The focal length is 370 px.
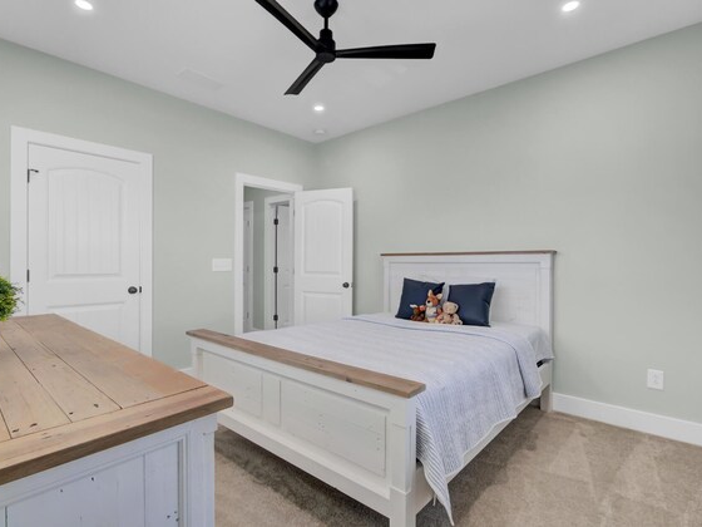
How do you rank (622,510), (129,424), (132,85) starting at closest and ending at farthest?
(129,424)
(622,510)
(132,85)

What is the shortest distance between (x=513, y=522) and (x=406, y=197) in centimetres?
290

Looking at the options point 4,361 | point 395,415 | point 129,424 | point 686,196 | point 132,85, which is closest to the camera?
point 129,424

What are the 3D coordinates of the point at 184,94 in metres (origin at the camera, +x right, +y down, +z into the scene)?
(-1.52, -1.54, 3.37)

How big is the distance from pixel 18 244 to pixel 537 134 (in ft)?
13.2

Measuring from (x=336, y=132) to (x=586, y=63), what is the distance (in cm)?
251

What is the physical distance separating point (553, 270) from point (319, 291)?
2.39 metres

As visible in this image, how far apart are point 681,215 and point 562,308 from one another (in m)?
0.97

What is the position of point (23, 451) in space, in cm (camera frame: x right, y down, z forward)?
(-54, 31, 60)

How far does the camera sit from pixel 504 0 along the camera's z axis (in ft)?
7.18

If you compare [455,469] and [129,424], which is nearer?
[129,424]

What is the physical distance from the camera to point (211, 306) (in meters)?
3.70

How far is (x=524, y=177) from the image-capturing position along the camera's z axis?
3136mm

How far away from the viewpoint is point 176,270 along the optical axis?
3436 millimetres

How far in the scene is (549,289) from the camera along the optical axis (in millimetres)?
2954

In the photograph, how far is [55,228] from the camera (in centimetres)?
277

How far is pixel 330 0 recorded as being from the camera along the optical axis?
6.91 ft

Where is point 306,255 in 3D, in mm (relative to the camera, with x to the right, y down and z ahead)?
(-530, -96, 4382)

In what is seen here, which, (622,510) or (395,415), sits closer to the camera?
(395,415)

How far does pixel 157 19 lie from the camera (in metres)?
2.33

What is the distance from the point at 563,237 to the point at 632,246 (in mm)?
438

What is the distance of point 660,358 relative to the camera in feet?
8.45
